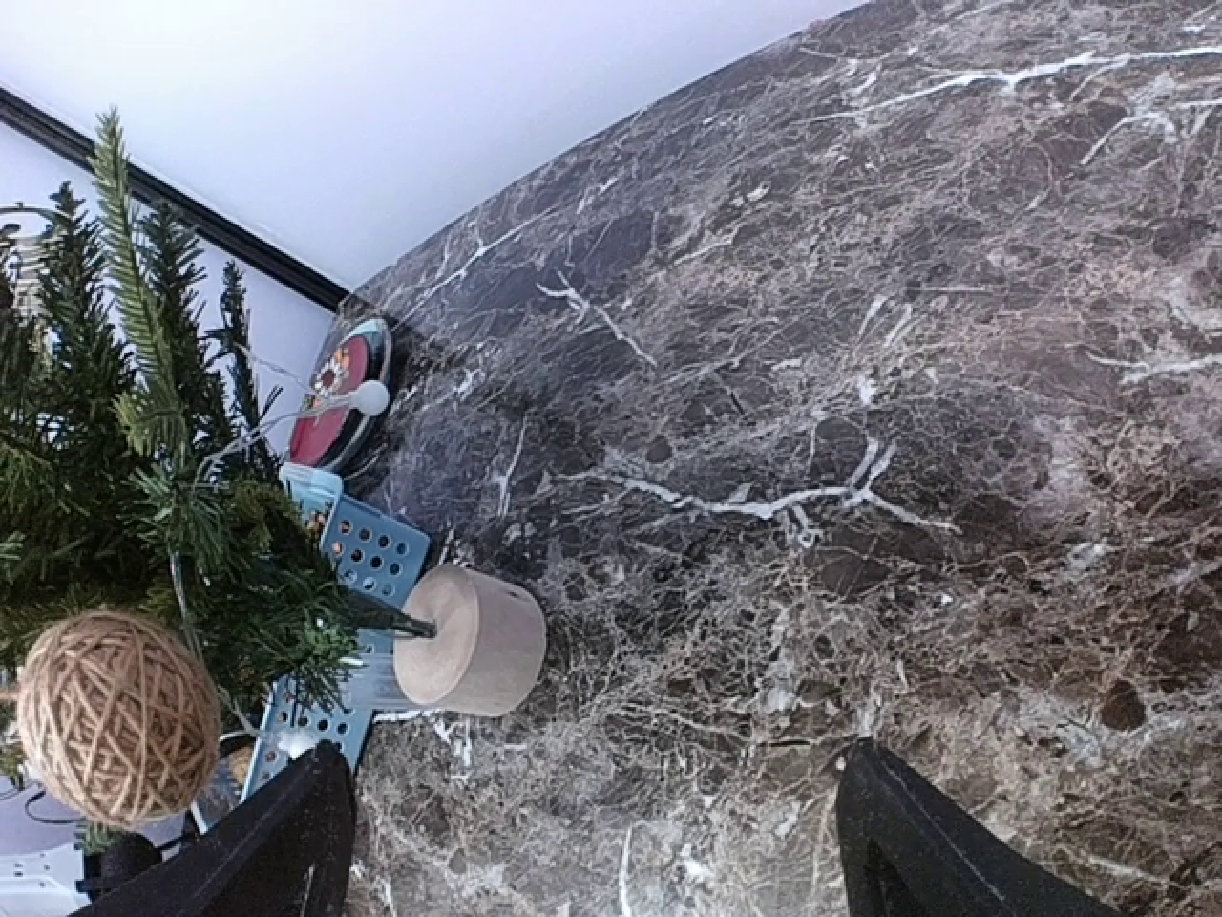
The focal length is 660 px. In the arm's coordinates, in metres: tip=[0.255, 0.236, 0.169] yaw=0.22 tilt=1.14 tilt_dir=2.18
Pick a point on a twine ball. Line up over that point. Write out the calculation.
Twine ball: at (117, 702)
Spot straight below the gripper: (886, 784)
Error right in the image ≈ -0.088 m
Error up in the image ≈ 0.007 m
Image right, in the arm's axes = (cos(yaw), sin(yaw)) = (cos(0.22), sin(0.22)) = (0.976, 0.218)
Image up, in the arm's axes = (-sin(yaw), cos(yaw)) = (-0.218, 0.976)
Move = error right · image right + error up · image up = -0.088 · (0.976, 0.218) + 0.007 · (-0.218, 0.976) = (-0.087, -0.012) m
New position = tip + move = (0.255, 0.236) + (-0.087, -0.012) = (0.168, 0.224) m
Length of the move = √((-0.087)² + (-0.012)²) = 0.088 m
Lined up before moving (within 0.02 m)? 0.088 ≥ 0.02, so no
